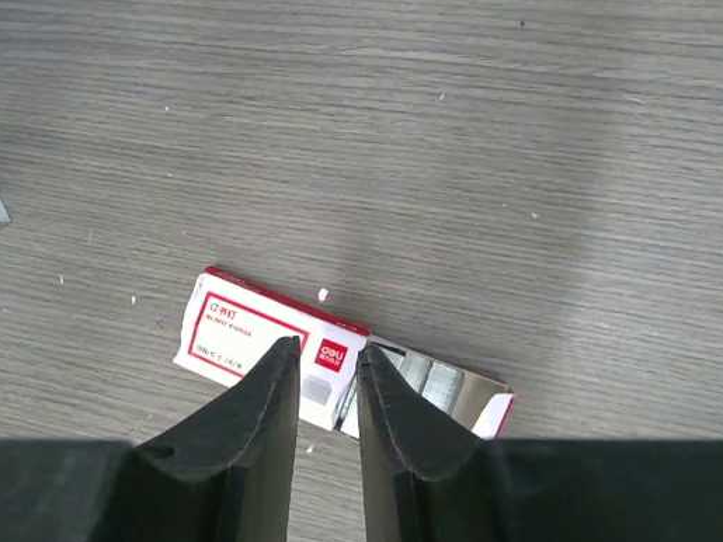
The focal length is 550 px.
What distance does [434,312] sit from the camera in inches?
8.04

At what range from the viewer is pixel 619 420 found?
19.7 centimetres

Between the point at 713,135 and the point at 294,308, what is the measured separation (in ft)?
0.503

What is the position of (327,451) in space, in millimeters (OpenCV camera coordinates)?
(-13, 71, 214)

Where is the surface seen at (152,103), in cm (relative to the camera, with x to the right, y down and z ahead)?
(-8.3, -6.6, 21.6)

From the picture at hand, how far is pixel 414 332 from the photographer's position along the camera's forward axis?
0.206m

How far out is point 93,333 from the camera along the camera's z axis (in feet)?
0.743

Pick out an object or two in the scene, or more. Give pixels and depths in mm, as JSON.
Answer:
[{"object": "red-and-white staple box", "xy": [236, 329], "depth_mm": 203}]

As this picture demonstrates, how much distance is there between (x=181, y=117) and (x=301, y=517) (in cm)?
16.7

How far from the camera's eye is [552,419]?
200 millimetres

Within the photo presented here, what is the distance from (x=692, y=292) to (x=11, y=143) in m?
0.270

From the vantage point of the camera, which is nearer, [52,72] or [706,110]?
[706,110]

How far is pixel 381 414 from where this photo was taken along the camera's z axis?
0.093m

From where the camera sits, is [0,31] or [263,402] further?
[0,31]

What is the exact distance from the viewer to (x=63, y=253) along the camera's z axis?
0.226 m

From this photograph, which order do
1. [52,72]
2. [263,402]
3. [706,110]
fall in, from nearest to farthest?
[263,402] < [706,110] < [52,72]

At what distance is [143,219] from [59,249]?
4.2 cm

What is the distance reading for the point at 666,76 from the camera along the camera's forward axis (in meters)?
0.188
